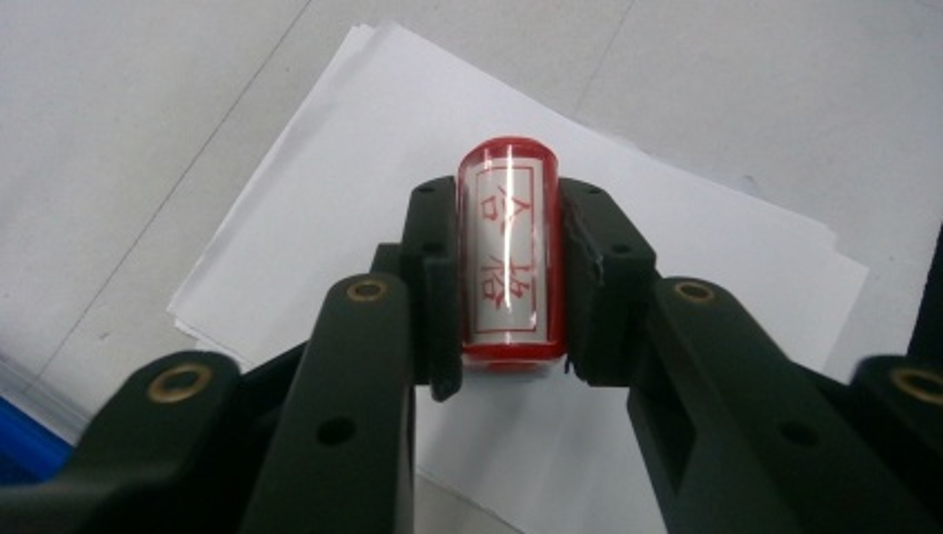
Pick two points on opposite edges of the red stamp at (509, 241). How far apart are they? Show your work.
True size ≈ 4.9 cm
Edges: (505, 136), (514, 363)
Size in the image = sqrt((514 - 505)^2 + (363 - 136)^2) = 227 px
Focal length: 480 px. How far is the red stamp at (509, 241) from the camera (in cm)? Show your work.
Depth = focal length * true size / size in the image = 480 * 4.9 / 227 = 10.4 cm
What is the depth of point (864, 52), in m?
0.153
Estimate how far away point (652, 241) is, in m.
0.132
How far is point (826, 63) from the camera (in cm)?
15.1
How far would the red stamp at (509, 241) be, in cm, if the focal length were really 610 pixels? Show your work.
Depth = focal length * true size / size in the image = 610 * 4.9 / 227 = 13.2 cm
